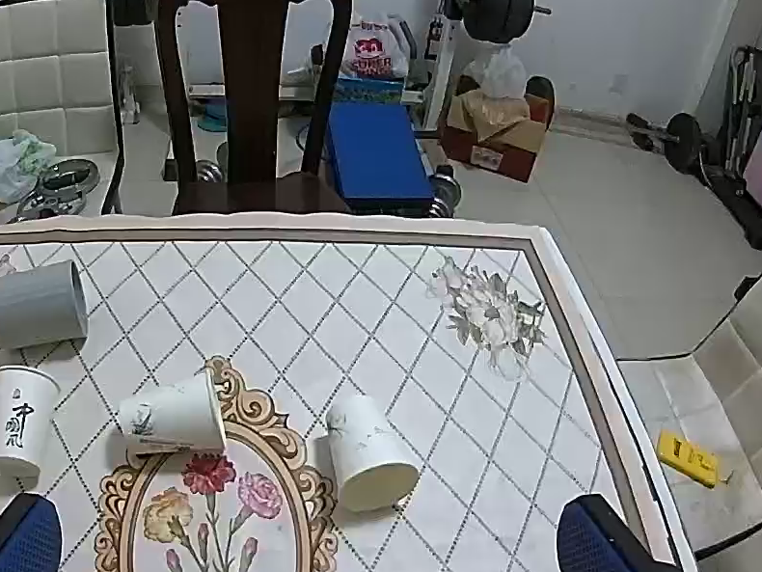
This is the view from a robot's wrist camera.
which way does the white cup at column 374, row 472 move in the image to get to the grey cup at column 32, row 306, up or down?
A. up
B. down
A. up
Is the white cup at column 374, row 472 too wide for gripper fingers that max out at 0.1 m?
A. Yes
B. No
B. No
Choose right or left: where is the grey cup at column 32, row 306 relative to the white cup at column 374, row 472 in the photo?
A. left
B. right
A. left
